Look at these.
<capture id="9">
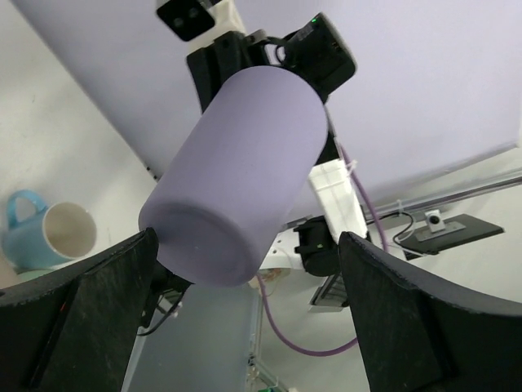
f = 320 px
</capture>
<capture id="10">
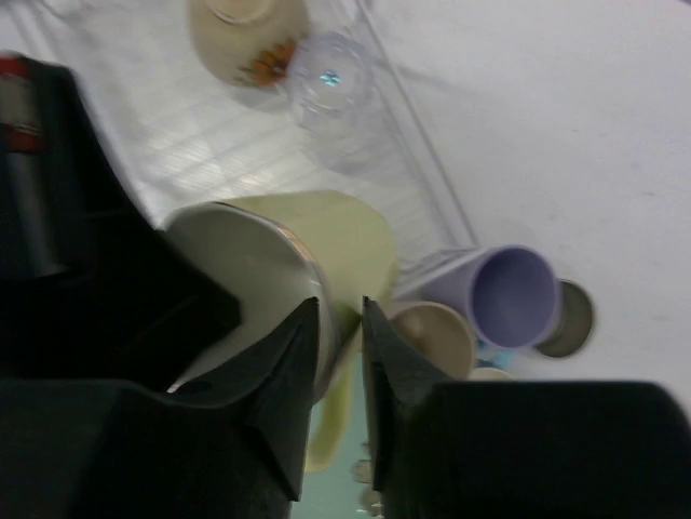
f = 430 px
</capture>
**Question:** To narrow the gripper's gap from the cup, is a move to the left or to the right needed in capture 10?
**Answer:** Right.

